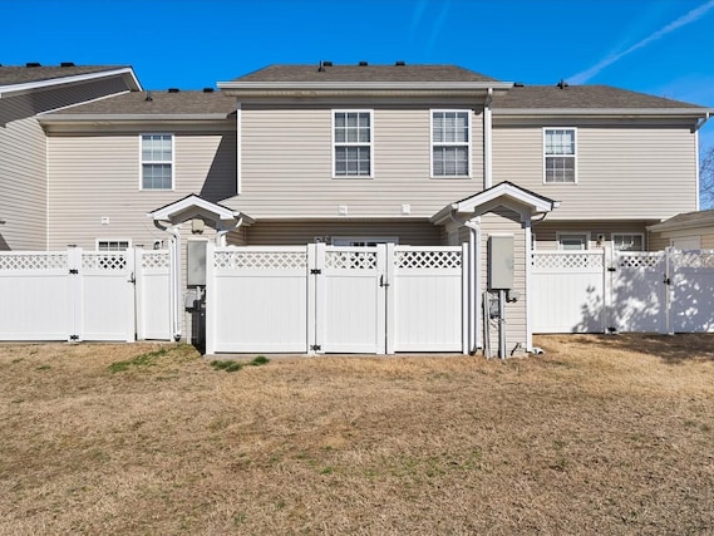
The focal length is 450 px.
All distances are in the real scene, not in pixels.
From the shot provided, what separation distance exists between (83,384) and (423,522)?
518 cm

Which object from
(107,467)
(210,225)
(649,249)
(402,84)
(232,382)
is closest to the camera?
(107,467)

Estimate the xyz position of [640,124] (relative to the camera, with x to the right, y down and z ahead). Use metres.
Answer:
(7.91, -3.99, 12.46)

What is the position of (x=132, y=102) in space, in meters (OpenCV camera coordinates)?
(-6.78, -5.01, 13.66)

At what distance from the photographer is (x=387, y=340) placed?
7.17 metres

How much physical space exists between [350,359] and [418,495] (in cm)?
397

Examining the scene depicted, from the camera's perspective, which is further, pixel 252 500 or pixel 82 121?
pixel 82 121

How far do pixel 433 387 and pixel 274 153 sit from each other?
24.5 ft

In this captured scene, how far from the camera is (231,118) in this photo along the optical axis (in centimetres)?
1242

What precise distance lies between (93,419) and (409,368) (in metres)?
3.98

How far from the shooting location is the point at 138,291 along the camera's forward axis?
8605 mm

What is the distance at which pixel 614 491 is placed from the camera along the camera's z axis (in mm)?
3150

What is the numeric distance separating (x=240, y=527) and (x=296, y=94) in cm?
995

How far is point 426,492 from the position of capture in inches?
124

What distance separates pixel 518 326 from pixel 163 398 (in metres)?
5.32

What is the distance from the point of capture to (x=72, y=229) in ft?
42.1

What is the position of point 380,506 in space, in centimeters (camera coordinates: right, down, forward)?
(16, 159, 299)

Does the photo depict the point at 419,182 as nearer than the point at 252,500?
No

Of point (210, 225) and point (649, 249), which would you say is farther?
point (649, 249)

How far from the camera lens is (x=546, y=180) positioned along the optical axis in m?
12.5

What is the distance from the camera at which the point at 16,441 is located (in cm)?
417

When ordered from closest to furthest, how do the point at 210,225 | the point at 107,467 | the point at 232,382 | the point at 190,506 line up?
the point at 190,506 → the point at 107,467 → the point at 232,382 → the point at 210,225

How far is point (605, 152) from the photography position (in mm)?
12422
